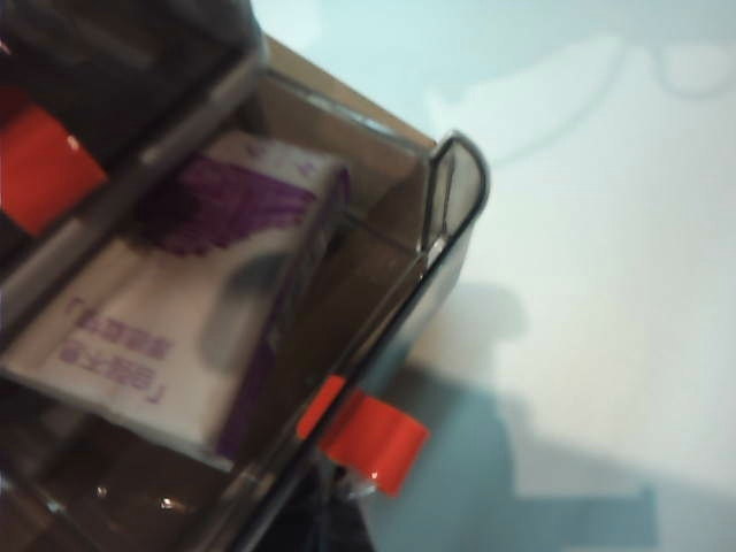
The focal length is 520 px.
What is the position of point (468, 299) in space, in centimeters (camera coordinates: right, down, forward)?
(4.4, 1.1, 25.3)

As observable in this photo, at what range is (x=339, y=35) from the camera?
34.1 cm

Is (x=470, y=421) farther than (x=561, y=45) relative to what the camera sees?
No

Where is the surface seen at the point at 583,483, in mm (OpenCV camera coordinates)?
(84, 84, 214)

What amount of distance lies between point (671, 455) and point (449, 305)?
0.365 ft

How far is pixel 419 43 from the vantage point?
1.099 feet

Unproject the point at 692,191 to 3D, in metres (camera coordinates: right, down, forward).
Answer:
(0.166, -0.045, 0.276)

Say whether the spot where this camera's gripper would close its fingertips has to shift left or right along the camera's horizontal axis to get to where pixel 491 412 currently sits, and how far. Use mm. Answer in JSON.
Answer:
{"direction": "right", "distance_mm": 59}

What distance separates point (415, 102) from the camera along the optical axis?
1.023 feet

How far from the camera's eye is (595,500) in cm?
21.1

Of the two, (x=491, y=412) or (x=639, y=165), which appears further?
(x=639, y=165)

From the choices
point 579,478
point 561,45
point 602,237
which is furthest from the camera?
point 561,45

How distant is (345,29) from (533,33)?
0.121 metres

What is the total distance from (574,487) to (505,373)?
2.07 inches

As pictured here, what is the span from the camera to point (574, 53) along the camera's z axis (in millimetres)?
326

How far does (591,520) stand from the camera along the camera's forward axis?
0.207 m

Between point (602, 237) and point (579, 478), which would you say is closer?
point (579, 478)

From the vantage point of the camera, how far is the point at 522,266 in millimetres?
260

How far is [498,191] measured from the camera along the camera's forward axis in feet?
0.922

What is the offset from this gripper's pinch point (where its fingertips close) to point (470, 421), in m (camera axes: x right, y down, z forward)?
(0.050, 0.025, 0.131)

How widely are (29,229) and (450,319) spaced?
0.599ft

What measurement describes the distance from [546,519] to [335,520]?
15.9 centimetres

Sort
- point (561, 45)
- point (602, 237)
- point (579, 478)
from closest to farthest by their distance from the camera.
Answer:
point (579, 478)
point (602, 237)
point (561, 45)

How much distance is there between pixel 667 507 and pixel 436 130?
216mm

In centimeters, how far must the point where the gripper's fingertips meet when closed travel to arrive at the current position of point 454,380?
14.7

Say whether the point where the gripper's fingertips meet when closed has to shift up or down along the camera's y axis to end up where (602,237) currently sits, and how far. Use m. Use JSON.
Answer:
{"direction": "up", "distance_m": 0.058}

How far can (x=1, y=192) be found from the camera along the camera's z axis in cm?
9.2
